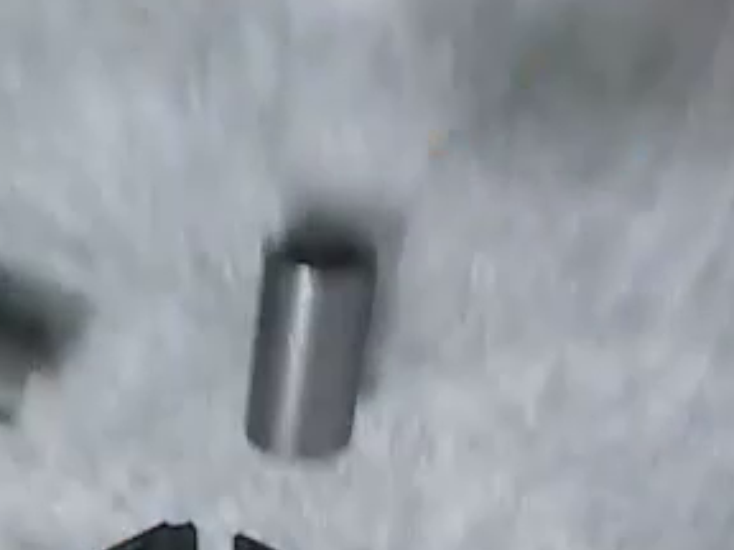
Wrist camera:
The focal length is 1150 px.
> From where this photo was taken, how far away is the upright-looking black sleeve at pixel [312, 347]?
17.5 cm
> What's the depth to point [490, 120]?
17.8 cm
> How distant is point [490, 120] from the upright-looking black sleeve at pixel [312, 347]?
4.4 cm
